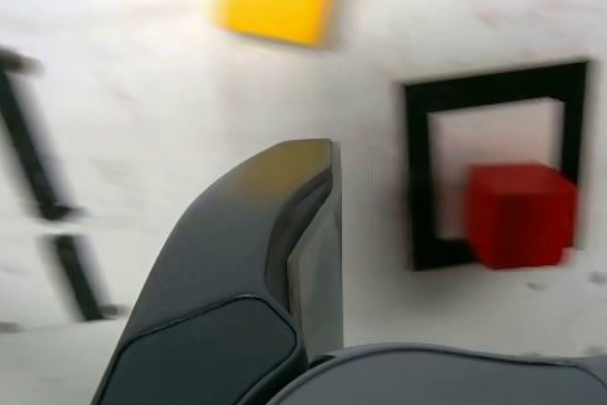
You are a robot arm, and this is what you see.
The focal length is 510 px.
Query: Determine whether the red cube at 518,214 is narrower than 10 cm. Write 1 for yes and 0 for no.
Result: 1
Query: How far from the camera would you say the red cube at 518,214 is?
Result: About 22.7 cm.
